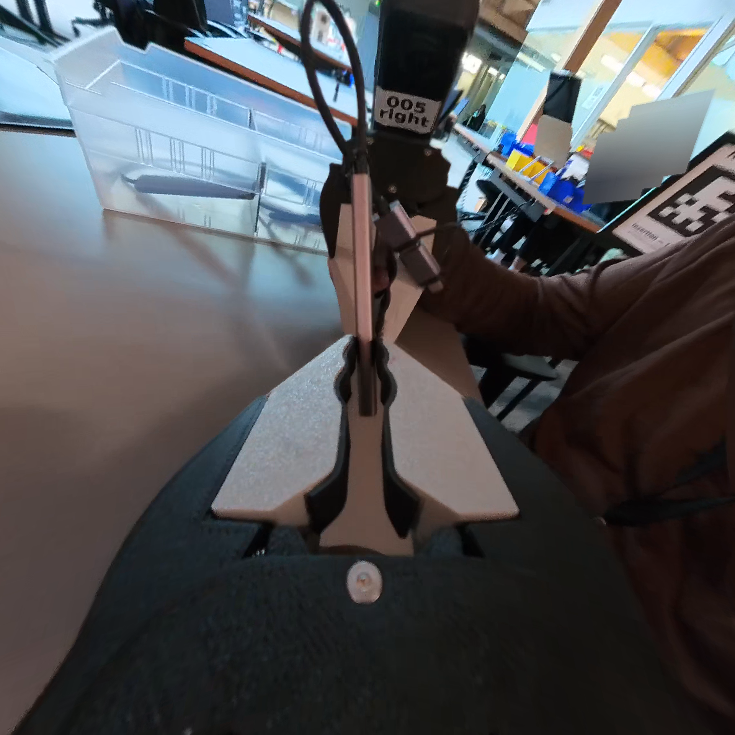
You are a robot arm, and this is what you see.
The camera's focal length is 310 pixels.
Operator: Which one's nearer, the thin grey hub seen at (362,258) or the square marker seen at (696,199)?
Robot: The closer one is the thin grey hub.
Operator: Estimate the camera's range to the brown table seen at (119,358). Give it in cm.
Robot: About 19.4 cm.
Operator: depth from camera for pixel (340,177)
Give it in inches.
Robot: I'd say 8.1 in.
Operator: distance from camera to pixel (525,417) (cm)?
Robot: Around 155.5 cm.
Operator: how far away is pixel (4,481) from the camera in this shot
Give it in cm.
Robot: 13.7 cm from the camera.
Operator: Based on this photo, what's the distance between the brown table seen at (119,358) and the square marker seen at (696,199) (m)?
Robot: Close to 1.156 m.
